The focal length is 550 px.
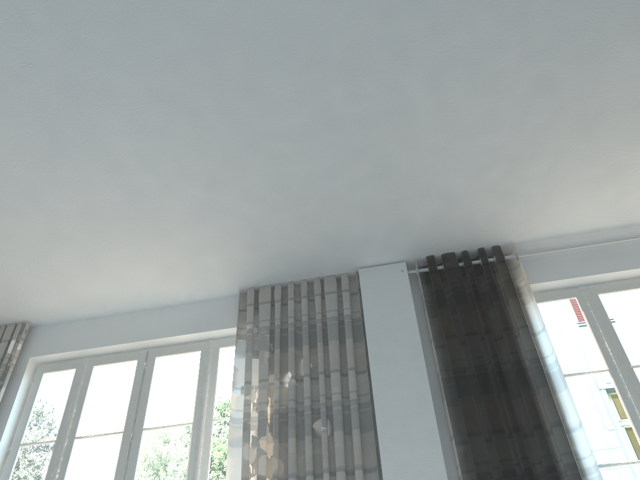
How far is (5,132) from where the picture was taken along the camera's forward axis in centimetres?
331

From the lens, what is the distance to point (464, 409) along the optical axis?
3.47m

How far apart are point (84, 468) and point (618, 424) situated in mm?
3607

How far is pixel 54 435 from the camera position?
416 cm

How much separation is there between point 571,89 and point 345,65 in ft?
4.42

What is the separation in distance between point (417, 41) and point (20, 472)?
157 inches

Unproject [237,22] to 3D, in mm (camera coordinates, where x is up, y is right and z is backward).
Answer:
(1162, -429, -2871)

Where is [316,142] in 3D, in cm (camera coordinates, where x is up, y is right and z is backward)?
(65, -2, -346)

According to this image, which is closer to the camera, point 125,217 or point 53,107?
point 53,107

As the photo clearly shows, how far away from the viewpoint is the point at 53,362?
464cm

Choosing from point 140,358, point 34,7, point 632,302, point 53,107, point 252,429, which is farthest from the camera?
point 140,358

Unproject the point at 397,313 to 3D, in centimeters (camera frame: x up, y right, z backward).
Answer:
(-48, 56, -404)

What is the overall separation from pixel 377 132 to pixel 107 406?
9.47ft

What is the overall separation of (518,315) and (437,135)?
1.39 meters

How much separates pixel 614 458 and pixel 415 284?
5.68ft

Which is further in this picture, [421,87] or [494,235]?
[494,235]

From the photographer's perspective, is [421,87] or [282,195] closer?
[421,87]

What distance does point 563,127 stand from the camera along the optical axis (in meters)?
3.46

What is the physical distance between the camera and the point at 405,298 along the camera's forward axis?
162 inches

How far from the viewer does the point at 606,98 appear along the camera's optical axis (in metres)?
3.31

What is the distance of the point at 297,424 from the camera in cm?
370

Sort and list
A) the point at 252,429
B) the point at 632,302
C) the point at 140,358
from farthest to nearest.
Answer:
the point at 140,358
the point at 632,302
the point at 252,429

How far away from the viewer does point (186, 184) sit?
3672 mm
